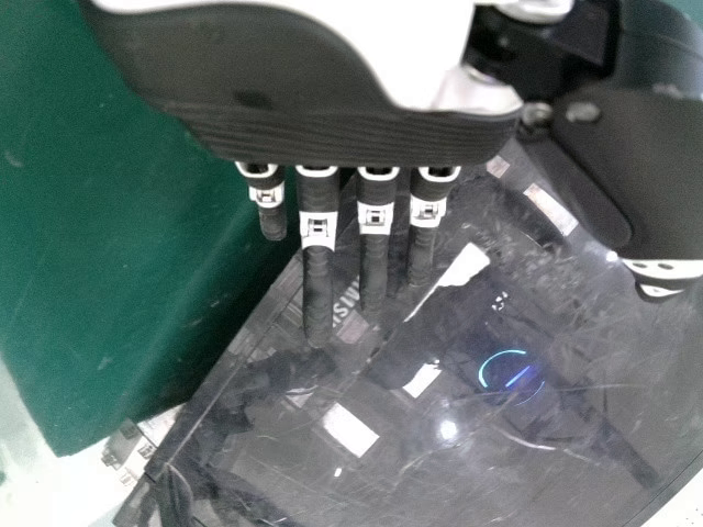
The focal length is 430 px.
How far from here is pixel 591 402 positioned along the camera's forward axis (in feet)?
0.623

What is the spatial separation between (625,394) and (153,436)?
1.020 ft

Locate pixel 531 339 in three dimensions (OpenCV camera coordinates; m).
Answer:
(0.082, 0.042, 0.194)

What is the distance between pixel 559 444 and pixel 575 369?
43 mm

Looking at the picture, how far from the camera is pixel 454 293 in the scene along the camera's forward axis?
0.651 feet

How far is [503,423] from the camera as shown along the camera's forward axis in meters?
0.199

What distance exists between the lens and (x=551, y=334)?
0.192 m

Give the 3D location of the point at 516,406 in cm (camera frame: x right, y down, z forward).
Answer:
(7.8, 7.8, 19.7)

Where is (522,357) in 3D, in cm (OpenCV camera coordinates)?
(7.8, 5.1, 19.5)

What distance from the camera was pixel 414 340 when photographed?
203 mm

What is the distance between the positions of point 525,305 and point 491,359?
0.102 feet

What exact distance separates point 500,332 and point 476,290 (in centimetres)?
2.4

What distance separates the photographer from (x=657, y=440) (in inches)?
7.47

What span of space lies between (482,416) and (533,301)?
0.064m

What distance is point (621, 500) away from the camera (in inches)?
7.52

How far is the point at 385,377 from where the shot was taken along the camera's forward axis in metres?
0.210

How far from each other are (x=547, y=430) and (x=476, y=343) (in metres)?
0.064

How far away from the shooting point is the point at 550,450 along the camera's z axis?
196mm
